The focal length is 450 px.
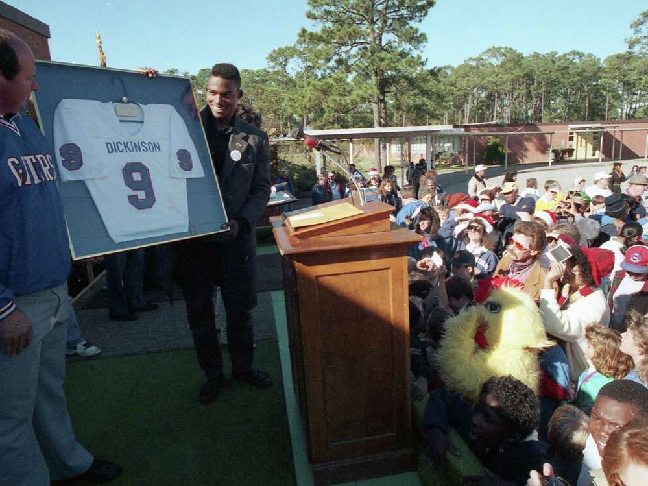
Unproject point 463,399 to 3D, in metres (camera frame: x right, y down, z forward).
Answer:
(0.65, 0.73, 2.10)

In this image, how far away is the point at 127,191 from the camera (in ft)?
7.87

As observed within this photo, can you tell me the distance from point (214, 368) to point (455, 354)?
172cm

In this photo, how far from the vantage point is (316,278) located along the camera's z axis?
195cm

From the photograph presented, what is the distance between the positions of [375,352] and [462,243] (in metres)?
3.21

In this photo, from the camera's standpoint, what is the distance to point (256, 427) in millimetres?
2758

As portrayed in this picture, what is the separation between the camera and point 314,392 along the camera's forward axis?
6.76 feet

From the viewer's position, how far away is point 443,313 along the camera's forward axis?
284cm

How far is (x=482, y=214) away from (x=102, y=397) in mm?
4687

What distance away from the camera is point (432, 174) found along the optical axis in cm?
856

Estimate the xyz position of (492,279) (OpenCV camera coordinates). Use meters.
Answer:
(1.12, 0.25, 2.98)

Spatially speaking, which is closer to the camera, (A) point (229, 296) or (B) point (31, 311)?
(B) point (31, 311)

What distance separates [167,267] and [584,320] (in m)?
2.59

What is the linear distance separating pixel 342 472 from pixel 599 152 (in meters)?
41.2

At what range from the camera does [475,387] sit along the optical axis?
2.06 meters

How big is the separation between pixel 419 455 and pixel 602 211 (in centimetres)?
562

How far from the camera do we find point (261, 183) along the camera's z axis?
2.96m

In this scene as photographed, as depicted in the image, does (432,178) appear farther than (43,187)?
Yes

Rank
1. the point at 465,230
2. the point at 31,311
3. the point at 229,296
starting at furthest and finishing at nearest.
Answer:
the point at 465,230 → the point at 229,296 → the point at 31,311

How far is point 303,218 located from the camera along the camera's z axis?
6.76 feet

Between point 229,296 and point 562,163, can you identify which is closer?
point 229,296

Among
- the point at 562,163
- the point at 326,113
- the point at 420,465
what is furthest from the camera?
the point at 562,163

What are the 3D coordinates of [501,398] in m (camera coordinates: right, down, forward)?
(0.72, 0.63, 1.81)
